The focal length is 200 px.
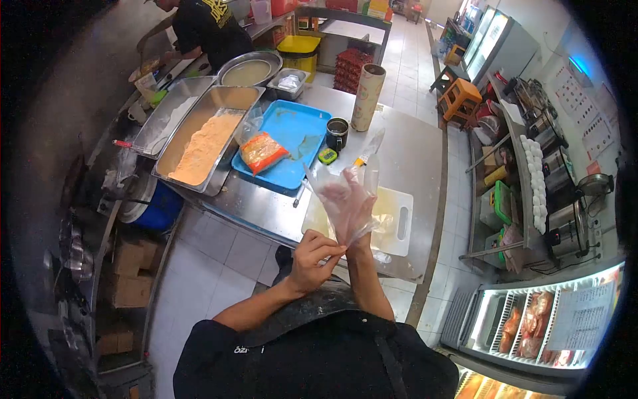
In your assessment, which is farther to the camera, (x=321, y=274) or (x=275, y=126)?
(x=275, y=126)

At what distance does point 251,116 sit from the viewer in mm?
720

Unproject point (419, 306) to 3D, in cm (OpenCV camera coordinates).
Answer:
(78.6, 82.4, 136.0)

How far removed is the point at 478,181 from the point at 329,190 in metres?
1.86

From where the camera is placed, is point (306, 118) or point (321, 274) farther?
point (306, 118)

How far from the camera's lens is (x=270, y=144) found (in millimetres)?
734

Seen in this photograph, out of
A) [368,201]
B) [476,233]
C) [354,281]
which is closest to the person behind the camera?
[368,201]

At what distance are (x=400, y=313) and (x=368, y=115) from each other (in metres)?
1.45

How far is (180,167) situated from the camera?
0.74m

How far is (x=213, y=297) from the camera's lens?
134.6cm

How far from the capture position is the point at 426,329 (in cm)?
127.7

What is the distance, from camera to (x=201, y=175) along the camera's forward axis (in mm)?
784

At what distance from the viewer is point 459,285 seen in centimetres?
132.1

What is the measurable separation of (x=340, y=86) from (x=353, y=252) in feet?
6.48

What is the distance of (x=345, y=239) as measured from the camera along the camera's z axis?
0.37 m

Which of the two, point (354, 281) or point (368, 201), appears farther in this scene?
point (354, 281)

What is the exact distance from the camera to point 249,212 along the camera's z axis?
1.73m

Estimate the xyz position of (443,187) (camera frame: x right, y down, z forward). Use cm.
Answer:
(113.6, -16.0, 167.3)

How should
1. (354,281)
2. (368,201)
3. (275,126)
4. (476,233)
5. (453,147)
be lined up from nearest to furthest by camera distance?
(368,201) → (354,281) → (275,126) → (476,233) → (453,147)

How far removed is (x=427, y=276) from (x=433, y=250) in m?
0.21

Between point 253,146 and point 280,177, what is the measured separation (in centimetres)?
16.1

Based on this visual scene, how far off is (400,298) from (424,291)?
228 mm

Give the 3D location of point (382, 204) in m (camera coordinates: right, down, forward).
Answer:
(0.227, 0.000, 0.753)
